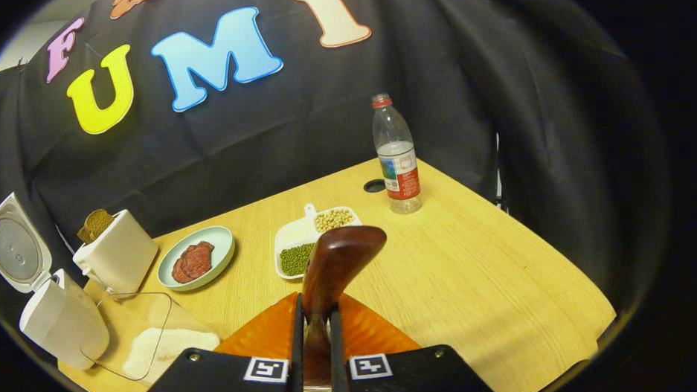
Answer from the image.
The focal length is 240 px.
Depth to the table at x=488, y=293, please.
9.0 inches
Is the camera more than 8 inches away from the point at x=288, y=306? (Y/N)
N
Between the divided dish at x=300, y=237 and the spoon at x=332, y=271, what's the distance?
12.9 inches
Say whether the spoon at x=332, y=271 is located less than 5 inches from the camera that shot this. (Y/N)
Y
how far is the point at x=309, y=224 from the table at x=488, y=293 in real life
13.0 inches
